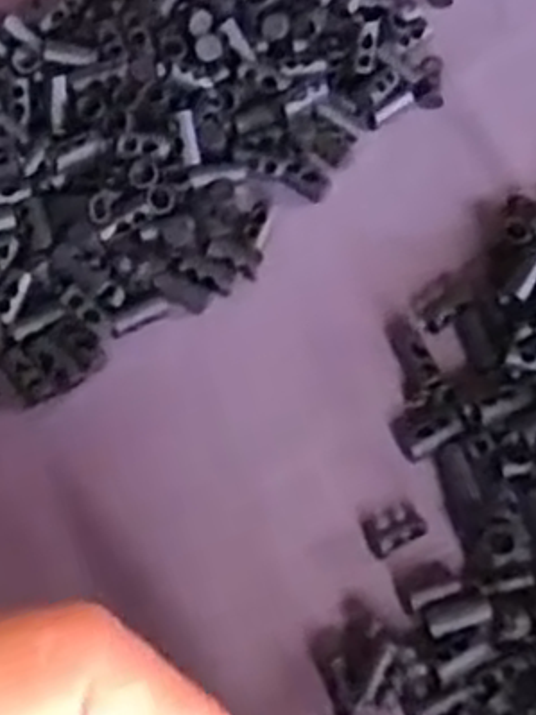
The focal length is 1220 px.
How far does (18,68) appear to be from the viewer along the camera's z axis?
0.393 meters

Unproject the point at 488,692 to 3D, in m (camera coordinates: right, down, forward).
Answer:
(0.056, 0.086, 0.341)

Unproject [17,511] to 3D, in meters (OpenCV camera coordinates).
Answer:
(-0.073, 0.044, 0.355)

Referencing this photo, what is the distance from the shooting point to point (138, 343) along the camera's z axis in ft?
1.221

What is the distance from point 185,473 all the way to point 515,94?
191mm

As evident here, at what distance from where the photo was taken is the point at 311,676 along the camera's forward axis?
0.341 m

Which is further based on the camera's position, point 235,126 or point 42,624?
point 235,126

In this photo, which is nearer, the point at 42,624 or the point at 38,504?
the point at 42,624

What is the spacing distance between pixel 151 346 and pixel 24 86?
0.324ft

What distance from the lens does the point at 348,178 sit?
413 mm

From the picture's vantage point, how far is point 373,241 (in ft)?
1.329

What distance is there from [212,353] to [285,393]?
0.082 feet

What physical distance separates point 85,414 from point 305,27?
15.9 cm

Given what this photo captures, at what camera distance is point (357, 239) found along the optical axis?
0.404m

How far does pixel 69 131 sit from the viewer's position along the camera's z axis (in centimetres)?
38.4

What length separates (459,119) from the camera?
0.433m

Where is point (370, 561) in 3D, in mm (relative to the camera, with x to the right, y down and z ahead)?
(28, 56, 357)

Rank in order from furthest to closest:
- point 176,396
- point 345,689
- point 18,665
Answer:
point 176,396
point 345,689
point 18,665

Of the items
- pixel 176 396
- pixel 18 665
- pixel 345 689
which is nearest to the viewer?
pixel 18 665

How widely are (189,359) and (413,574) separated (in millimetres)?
88

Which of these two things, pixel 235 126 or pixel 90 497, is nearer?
pixel 90 497

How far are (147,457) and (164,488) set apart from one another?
0.033 ft

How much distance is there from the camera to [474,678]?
0.342 m
